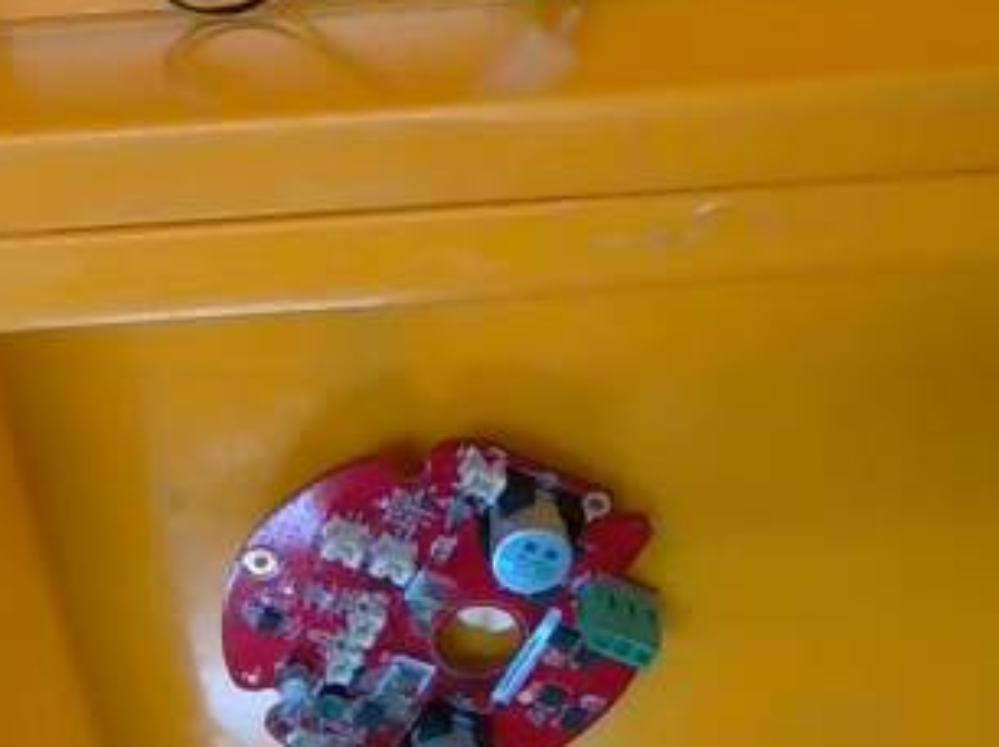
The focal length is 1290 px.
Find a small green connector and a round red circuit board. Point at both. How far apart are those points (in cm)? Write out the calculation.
Small green connector: pixel (612, 618), depth ~ 27.0 cm
Round red circuit board: pixel (488, 595), depth ~ 27.0 cm
Gap in the image plane ~ 2.7 cm
Depth gap = 27.0 - 27.0 = 0.0 cm
Straight-line distance = sqrt(gap in the image plane**2 + depth gap**2) = sqrt(2.7**2 + 0.0**2) = 2.7 cm
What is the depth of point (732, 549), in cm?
28.0
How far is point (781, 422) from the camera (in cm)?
26.9
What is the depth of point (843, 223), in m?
0.186
